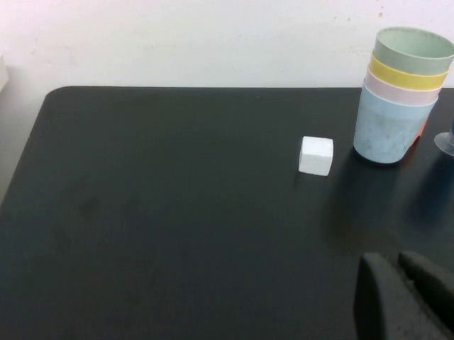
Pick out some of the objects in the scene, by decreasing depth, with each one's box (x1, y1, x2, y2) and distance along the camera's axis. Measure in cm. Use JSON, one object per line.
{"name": "white cube", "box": [0, 55, 9, 91], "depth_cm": 57.3}
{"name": "white cube", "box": [299, 136, 333, 176], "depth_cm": 48.2}
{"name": "stacked pastel cup", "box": [353, 27, 454, 164], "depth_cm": 42.2}

